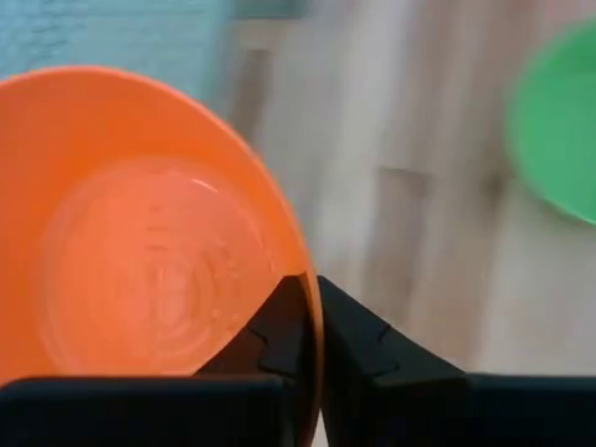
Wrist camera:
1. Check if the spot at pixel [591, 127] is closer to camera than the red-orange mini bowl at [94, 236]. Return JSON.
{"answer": false}
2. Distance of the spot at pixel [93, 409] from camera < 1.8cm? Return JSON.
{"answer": false}
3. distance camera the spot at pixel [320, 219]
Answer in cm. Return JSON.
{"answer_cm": 29.0}
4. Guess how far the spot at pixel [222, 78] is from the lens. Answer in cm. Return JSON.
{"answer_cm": 32.7}
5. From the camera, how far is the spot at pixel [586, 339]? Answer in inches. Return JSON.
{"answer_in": 9.6}
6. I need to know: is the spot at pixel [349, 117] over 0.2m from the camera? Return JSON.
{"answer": true}
